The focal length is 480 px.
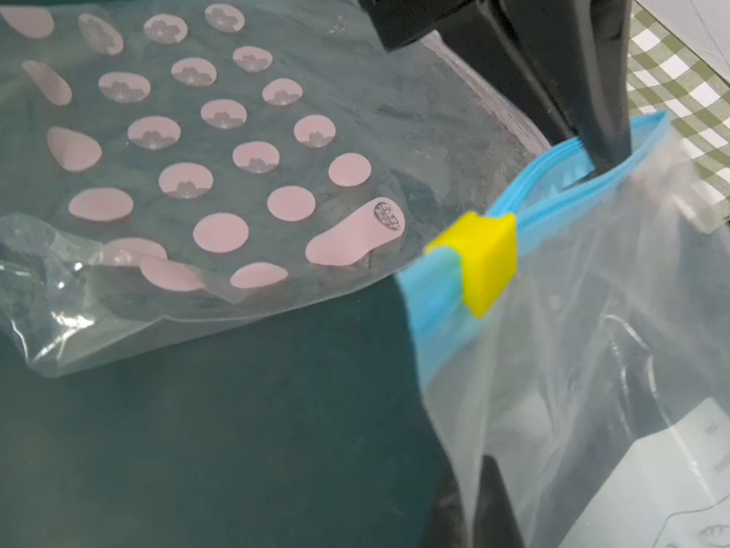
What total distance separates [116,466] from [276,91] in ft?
0.764

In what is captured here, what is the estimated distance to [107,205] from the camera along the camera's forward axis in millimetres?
275

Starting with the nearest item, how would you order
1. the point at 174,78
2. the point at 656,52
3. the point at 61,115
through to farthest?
the point at 61,115, the point at 174,78, the point at 656,52

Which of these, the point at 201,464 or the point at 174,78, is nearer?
the point at 201,464

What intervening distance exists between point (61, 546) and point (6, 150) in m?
0.185

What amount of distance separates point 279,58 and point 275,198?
0.135 meters

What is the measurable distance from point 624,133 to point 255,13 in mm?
340

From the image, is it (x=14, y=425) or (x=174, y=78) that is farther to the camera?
(x=174, y=78)

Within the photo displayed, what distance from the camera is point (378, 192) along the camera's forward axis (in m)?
0.316

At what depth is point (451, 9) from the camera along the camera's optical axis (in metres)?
0.144

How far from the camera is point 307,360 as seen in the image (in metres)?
0.252

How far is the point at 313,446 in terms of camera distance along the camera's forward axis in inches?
9.13

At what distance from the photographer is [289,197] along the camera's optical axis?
30.0 centimetres

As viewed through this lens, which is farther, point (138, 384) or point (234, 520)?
point (138, 384)

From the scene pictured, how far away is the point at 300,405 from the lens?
0.240m

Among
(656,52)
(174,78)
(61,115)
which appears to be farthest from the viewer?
(656,52)

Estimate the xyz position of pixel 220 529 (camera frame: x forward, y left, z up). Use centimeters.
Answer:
(21.2, 5.2, -9.1)

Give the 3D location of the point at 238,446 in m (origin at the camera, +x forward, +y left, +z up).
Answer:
(0.228, 0.051, -0.067)

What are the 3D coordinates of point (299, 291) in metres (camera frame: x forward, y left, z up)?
(0.269, 0.032, -0.007)

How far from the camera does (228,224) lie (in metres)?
0.282

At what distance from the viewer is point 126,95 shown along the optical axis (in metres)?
0.318

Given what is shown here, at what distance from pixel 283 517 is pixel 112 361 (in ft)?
0.320

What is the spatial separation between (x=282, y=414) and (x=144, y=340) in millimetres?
70
